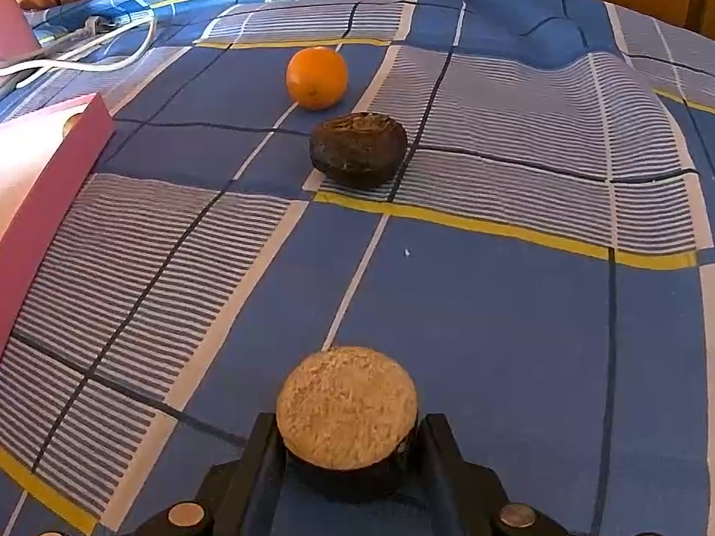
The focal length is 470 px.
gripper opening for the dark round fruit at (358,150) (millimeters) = 42
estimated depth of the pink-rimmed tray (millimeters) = 250
